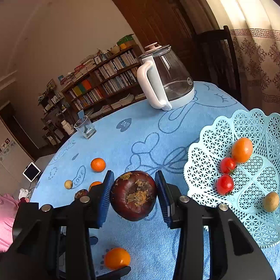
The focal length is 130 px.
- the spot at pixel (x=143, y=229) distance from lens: 0.172 m.
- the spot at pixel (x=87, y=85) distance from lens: 2.016 m.
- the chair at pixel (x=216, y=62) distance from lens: 0.871 m.
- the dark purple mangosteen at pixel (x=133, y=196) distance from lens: 0.094 m.
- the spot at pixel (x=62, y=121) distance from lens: 2.005 m.
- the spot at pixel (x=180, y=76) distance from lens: 0.346 m.
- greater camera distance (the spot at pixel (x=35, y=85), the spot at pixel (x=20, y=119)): The spot at pixel (x=20, y=119).
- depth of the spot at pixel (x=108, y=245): 0.166 m.
